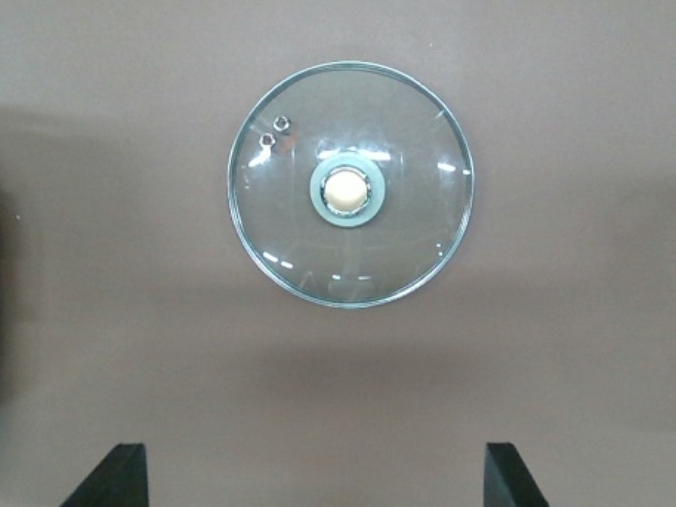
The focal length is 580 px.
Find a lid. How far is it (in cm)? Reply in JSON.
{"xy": [351, 167], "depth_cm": 51.5}
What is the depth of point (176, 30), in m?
0.546
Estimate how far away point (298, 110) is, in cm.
55.4
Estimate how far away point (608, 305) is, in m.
0.573
